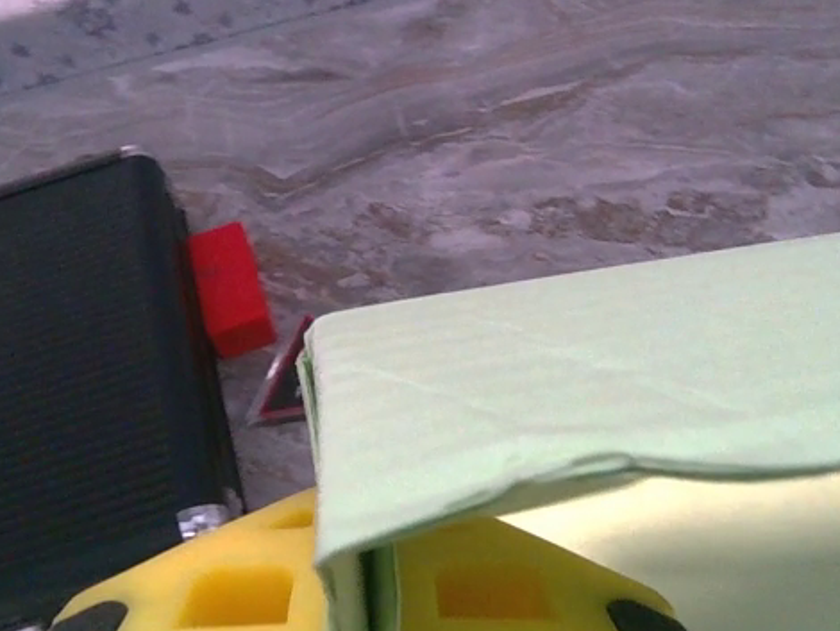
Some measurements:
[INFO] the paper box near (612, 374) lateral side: right
